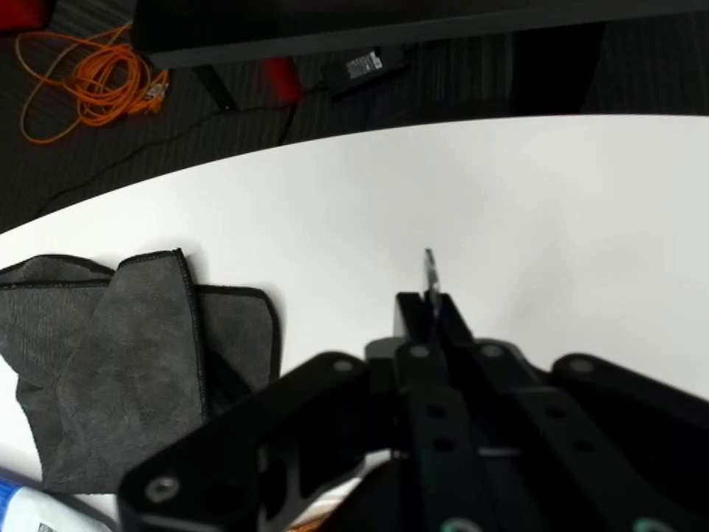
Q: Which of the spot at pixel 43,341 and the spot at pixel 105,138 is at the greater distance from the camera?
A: Probably the spot at pixel 105,138.
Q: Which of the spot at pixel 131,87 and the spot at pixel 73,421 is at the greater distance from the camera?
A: Probably the spot at pixel 131,87.
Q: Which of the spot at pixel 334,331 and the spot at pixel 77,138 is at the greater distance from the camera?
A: Probably the spot at pixel 77,138.
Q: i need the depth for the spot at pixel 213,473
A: 8.7 cm or so.
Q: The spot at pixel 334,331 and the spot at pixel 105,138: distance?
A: 128.6 cm or so.
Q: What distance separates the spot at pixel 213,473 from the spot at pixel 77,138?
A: approx 156.4 cm
